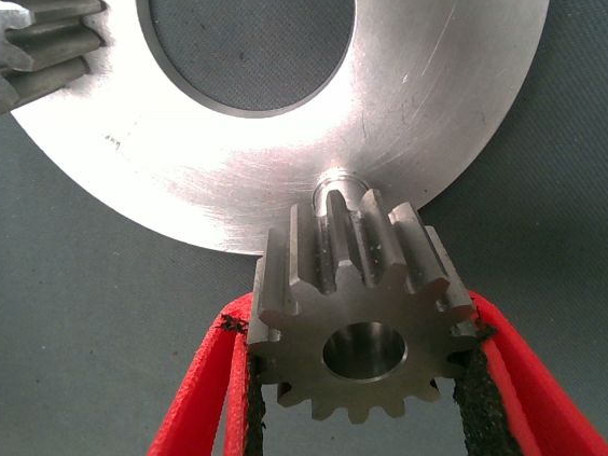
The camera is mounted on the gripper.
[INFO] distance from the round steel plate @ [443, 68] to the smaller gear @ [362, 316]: 0.065 m
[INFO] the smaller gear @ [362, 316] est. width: 0.047 m
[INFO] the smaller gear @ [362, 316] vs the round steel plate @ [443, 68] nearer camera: the smaller gear
